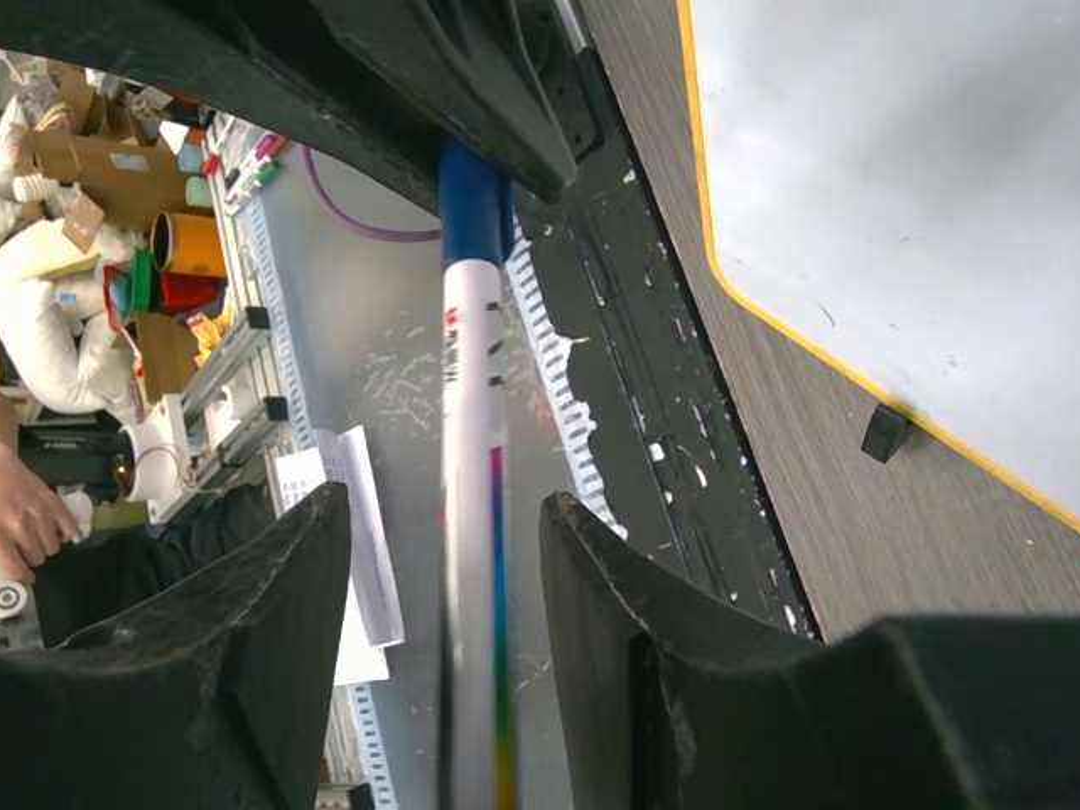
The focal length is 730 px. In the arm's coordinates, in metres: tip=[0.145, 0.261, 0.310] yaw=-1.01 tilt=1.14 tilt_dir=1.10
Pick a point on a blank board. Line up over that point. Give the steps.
Blank board: at (942, 139)
Where the gripper would land: (916, 456)
Error right in the image ≈ 0.049 m
Error up in the image ≈ 0.104 m
Image right, in the arm's axes = (cos(yaw), sin(yaw)) = (cos(-1.01), sin(-1.01)) = (0.532, -0.847)
Image up, in the arm's axes = (-sin(yaw), cos(yaw)) = (0.847, 0.532)
Move = error right · image right + error up · image up = 0.049 · (0.532, -0.847) + 0.104 · (0.847, 0.532) = (0.114, 0.014) m
New position = tip + move = (0.145, 0.261) + (0.114, 0.014) = (0.259, 0.275) m
Distance to move = √(0.114² + 0.014²) = 0.115 m
Lined up to begin with (within 0.02 m)? 0.115 ≥ 0.02, so no
